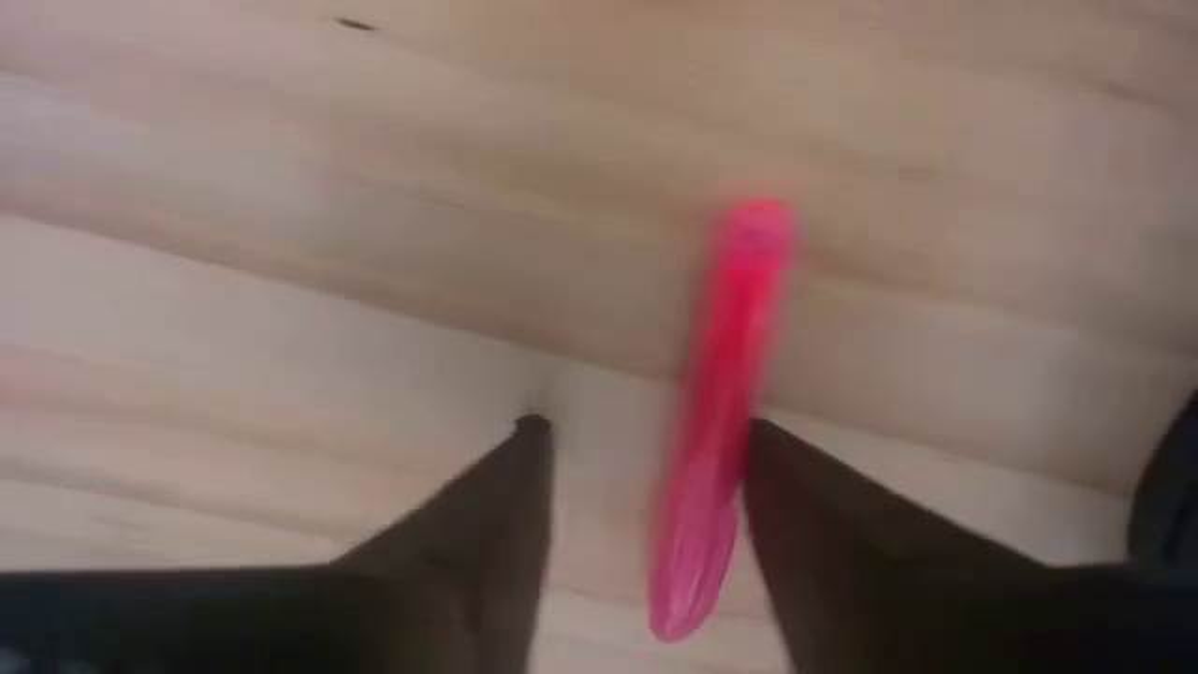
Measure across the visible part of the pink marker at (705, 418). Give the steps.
Actual size ~ 1.2 cm
Edge pixels: (678, 413), (747, 426)
Size in the image = sqrt((747 - 678)**2 + (426 - 413)**2) = 70 px
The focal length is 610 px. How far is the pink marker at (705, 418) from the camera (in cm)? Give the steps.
Depth = focal length * actual size / size in the image = 610 * 1.2 / 70 = 10.5 cm
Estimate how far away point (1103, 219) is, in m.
0.09
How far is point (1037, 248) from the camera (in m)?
0.09
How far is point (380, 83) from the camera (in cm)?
8.3
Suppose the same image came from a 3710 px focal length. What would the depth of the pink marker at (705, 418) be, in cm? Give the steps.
Depth = focal length * actual size / size in the image = 3710 * 1.2 / 70 = 63.6 cm
